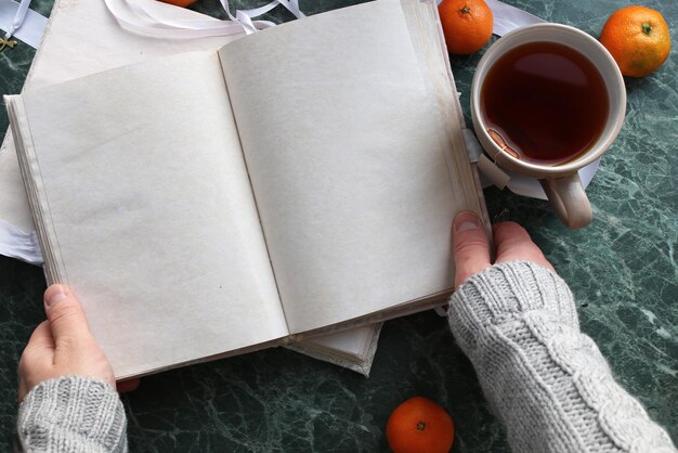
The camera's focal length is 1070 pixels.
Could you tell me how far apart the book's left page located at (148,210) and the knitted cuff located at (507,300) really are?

25.0 cm

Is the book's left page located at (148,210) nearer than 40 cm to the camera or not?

no

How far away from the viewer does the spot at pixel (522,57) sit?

71.4 cm

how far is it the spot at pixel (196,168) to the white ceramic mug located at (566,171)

24.7 cm

